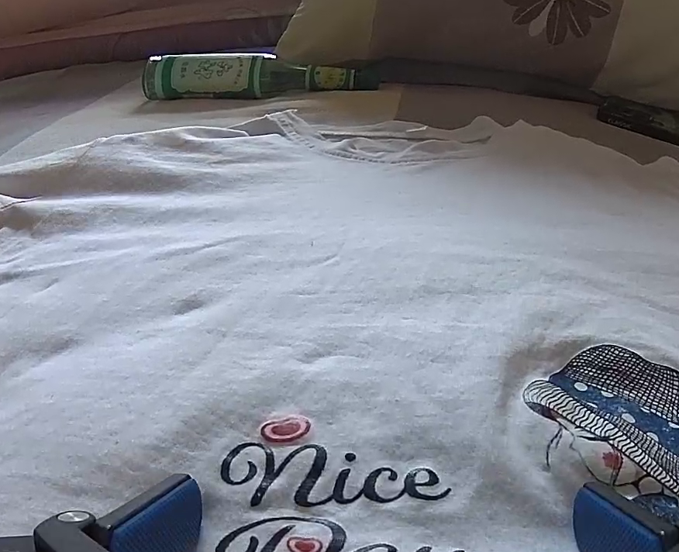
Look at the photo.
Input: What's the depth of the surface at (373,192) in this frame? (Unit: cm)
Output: 32.6 cm
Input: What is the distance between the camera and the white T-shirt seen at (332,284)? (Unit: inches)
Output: 9.5 in
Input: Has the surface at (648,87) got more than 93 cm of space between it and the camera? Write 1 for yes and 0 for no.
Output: 0
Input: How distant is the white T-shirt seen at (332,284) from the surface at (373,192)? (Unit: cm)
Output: 10.1 cm
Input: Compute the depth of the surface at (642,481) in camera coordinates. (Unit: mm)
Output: 143 mm
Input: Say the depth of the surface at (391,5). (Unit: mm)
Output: 549 mm
